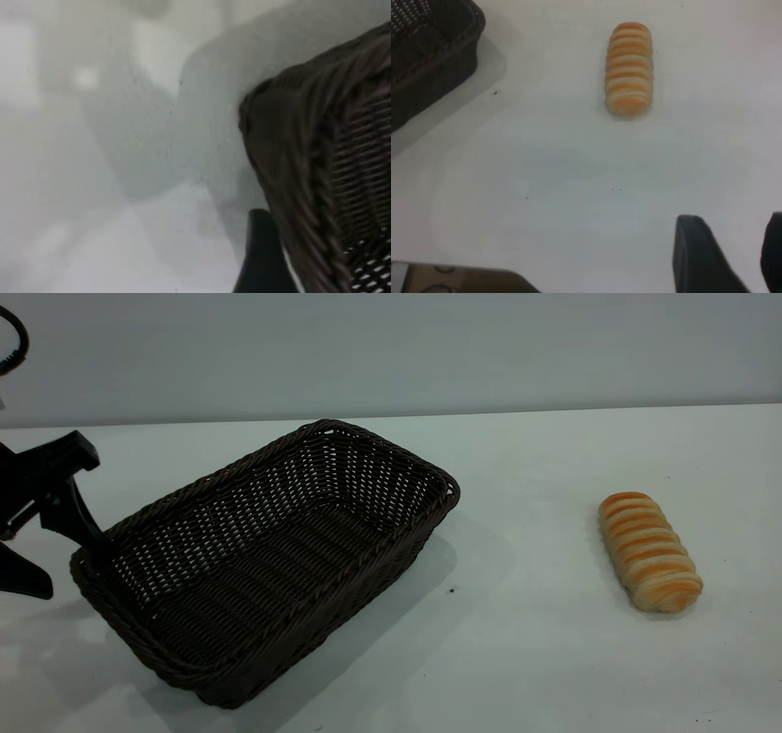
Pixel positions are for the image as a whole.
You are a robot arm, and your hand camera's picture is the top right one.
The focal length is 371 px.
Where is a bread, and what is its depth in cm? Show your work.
Pixel: (630, 68)
Edge pixels: (627, 116), (631, 22)
Apparent span = √((631 − 627)² + (116 − 22)²) = 94 px
True span ≈ 12.8 cm
Depth = focal length × true span ÷ apparent span = 371 × 12.8 ÷ 94 = 50.5 cm
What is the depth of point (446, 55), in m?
0.469
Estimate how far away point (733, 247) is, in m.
0.414
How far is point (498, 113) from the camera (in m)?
0.530
